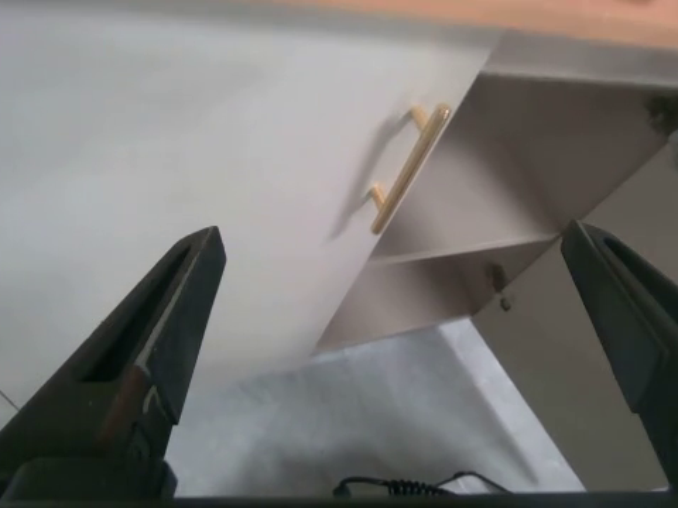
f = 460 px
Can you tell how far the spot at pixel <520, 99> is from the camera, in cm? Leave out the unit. 76.5
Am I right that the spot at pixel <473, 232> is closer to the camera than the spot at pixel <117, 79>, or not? no
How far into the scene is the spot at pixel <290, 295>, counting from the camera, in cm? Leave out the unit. 54.6
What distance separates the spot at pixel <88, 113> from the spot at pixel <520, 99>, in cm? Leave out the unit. 70.1
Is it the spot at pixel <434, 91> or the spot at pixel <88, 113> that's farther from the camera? spot at pixel <434, 91>
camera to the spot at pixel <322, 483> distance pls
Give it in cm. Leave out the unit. 82.2
